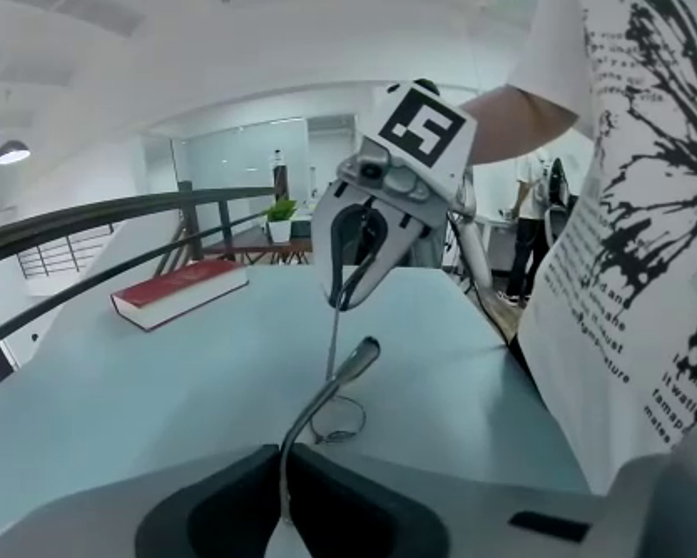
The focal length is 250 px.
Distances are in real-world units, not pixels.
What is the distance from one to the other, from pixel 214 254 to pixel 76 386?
1028 mm

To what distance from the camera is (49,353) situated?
0.817 ft

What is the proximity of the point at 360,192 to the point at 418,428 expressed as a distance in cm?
22.8

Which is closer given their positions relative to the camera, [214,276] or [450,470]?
[450,470]

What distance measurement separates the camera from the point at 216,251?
1.148 meters

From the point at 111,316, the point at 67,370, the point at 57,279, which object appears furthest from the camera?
the point at 57,279

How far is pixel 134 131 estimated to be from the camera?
107.06 inches

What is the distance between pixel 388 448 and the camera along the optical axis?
0.198 meters

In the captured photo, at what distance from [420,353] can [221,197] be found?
1.531 meters

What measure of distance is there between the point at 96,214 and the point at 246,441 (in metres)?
0.864

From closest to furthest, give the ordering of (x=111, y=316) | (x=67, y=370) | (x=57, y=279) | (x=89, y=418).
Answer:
(x=89, y=418), (x=67, y=370), (x=111, y=316), (x=57, y=279)

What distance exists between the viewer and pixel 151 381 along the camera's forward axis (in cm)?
24.0

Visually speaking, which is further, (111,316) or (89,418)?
(111,316)

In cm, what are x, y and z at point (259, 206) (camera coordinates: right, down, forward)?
(-155.4, -137.0, 439.4)

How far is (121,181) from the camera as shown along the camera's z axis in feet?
9.982

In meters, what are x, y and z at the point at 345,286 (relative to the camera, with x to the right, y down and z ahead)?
(-0.003, 0.007, 0.230)

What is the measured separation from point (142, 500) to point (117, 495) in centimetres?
2.7

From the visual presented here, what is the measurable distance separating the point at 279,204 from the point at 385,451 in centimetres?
110.0

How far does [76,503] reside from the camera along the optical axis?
0.073 meters

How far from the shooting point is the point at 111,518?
0.258 ft

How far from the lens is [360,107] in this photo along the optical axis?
160.14 inches

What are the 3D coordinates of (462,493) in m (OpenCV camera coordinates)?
(0.101, 0.162, 0.156)

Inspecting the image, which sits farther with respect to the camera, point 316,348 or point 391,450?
point 316,348
